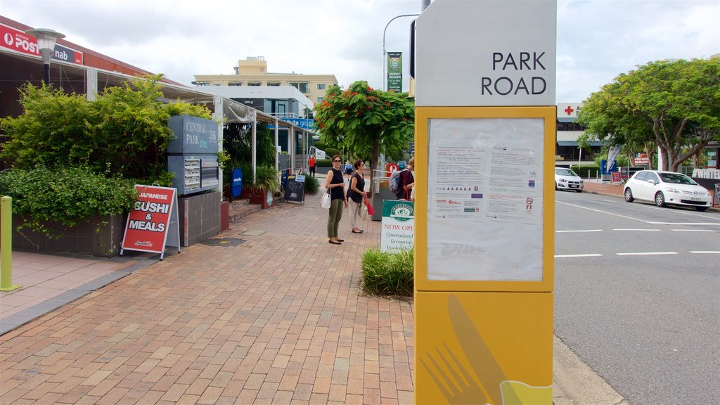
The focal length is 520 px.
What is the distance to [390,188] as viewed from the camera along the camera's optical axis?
11484 millimetres

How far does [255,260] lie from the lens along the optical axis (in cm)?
833

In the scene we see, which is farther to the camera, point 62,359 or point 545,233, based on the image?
point 62,359

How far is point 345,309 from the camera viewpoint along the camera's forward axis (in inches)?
232

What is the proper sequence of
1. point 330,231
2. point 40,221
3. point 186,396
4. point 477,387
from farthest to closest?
point 330,231 → point 40,221 → point 186,396 → point 477,387

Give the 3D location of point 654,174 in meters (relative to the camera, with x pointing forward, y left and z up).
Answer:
(22.05, -12.58, 1.21)

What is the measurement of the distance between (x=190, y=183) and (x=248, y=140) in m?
8.00

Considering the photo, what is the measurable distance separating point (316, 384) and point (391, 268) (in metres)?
2.69

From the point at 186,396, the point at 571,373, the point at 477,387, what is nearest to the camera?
the point at 477,387

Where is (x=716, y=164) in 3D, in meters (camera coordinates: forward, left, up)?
(33.47, -23.10, 2.48)

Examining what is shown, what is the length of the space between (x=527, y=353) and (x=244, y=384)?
215 centimetres

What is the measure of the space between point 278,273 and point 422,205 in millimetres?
4856

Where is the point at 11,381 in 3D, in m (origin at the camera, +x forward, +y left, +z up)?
(3.88, 2.61, -1.34)

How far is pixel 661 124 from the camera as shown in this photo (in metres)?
26.3

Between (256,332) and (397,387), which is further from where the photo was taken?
(256,332)

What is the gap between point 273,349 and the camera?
15.2ft

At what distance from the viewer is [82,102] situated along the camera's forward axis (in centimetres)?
812

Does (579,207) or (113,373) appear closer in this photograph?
(113,373)

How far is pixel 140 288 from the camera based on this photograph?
6402 mm

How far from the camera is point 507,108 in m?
2.98

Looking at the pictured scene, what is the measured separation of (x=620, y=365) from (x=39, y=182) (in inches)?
305

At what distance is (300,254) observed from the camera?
903 cm

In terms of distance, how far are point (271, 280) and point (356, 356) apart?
9.31 ft
